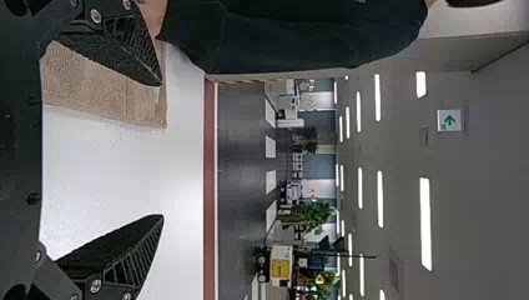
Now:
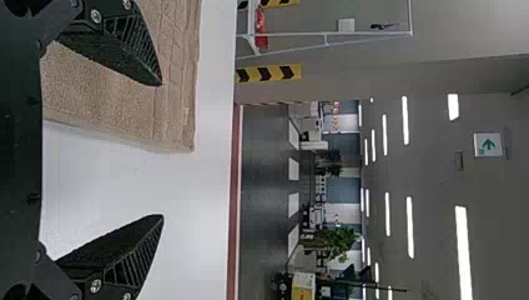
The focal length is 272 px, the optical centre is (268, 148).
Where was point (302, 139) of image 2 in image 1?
[278, 117]
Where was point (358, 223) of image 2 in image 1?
[333, 197]
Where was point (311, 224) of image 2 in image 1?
[288, 200]
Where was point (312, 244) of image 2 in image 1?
[289, 219]
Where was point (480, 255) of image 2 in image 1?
[440, 221]
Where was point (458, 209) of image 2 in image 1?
[422, 180]
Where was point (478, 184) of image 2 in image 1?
[440, 157]
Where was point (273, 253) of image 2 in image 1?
[252, 228]
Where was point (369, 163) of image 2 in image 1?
[344, 139]
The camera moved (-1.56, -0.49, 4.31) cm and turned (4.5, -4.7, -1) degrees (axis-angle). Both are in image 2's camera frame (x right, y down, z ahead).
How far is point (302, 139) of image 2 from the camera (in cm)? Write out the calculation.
Match in image 1: (278, 117)
Lens distortion: small
With the camera's turn undone = (278, 117) rotated by (-4.5, 4.7, 1) degrees = (301, 139)
Disparity in x = 301 - 302 = -1 px, too small to triangulate
Depth by eye: about 925.7 cm
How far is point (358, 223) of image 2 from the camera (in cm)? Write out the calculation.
Match in image 1: (333, 197)
Lens distortion: small
With the camera's turn undone = (333, 197) rotated by (-4.5, 4.7, 1) degrees = (357, 222)
Disparity in x = 357 - 358 = -1 px, too small to triangulate
Depth by eye: about 950.2 cm
